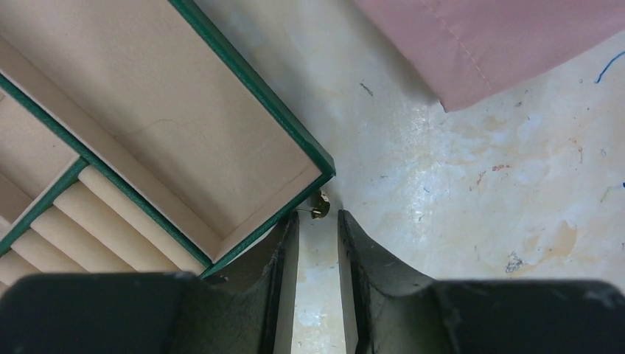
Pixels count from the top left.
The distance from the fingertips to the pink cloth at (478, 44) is 9.5 centimetres.
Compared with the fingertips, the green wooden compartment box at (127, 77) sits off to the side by 7.8 centimetres to the left.
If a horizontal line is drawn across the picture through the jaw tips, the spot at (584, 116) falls above it.
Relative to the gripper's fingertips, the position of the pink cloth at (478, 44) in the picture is higher.
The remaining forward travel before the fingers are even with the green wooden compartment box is 3.2 centimetres.
